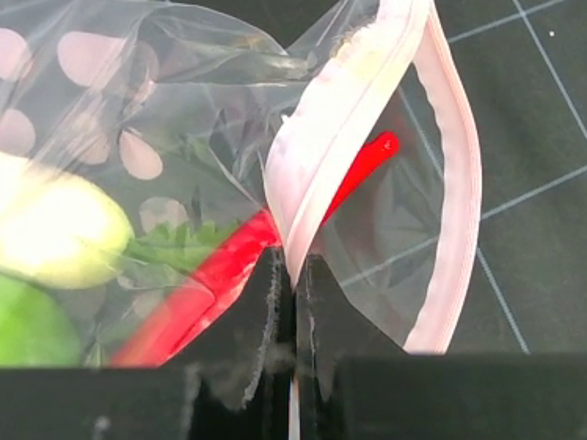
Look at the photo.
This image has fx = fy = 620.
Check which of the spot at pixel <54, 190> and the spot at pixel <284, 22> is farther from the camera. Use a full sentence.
Of the spot at pixel <54, 190> and the spot at pixel <284, 22>, the one sitting further away is the spot at pixel <284, 22>.
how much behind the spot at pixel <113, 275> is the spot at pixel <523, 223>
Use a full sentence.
The extra depth of the spot at pixel <523, 223> over the spot at pixel <113, 275> is 5.7 centimetres.
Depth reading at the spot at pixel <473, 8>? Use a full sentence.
The depth of the spot at pixel <473, 8> is 38.7 centimetres.
